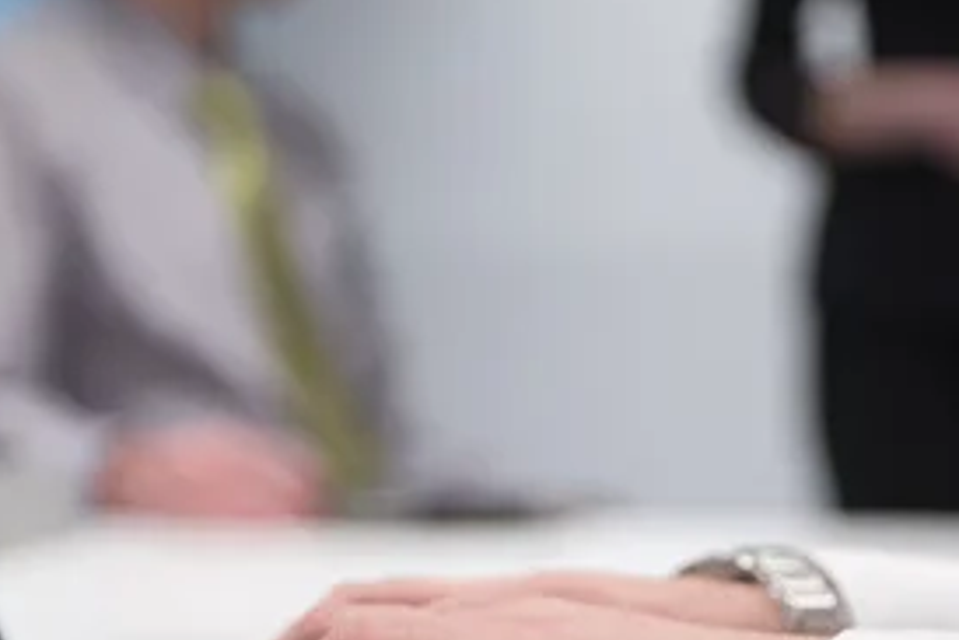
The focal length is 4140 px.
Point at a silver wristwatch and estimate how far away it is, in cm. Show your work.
Location: (782, 585)
Endpoints: (698, 561), (852, 620)
Size in pixels = √((852 - 698)² + (620 - 561)²) = 165 px
True size ≈ 4.9 cm
Distance from the camera = focal length · true size / size in pixels = 4140 · 4.9 / 165 = 122.9 cm
